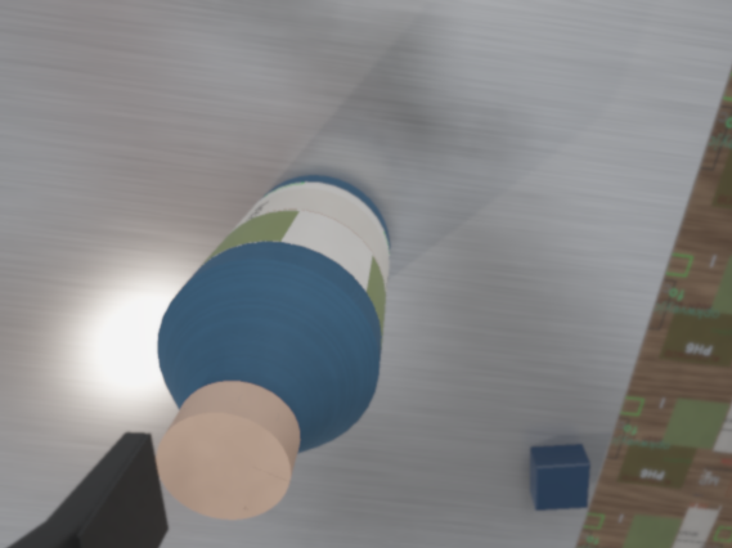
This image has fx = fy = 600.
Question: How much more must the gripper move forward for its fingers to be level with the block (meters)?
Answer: 0.167

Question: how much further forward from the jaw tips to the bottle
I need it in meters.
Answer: 0.052

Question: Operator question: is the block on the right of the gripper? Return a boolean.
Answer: true

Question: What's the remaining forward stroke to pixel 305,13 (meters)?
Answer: 0.182

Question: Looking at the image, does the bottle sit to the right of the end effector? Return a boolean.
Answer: false

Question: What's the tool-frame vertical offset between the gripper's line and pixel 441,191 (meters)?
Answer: 0.010 up

